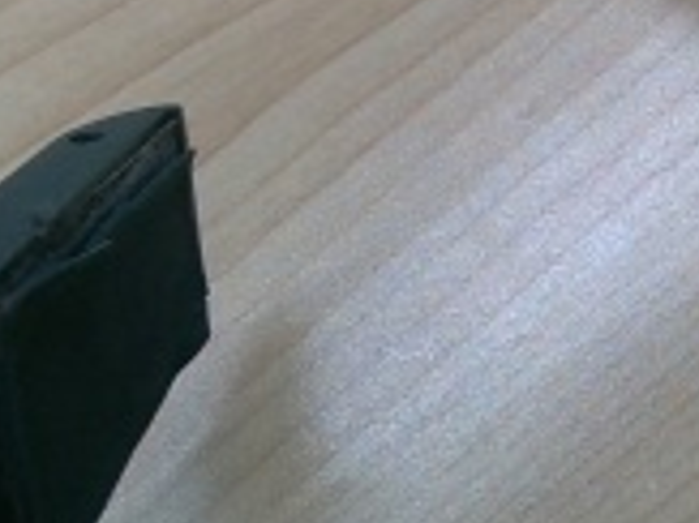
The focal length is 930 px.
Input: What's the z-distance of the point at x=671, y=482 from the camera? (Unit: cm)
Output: around 11.0 centimeters
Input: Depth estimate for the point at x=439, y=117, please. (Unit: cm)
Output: around 13.2 centimeters
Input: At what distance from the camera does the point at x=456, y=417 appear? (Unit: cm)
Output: around 11.7 centimeters
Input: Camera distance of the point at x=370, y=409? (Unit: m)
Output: around 0.119 meters
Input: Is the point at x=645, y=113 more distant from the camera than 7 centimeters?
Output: yep
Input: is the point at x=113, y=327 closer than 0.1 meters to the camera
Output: yep
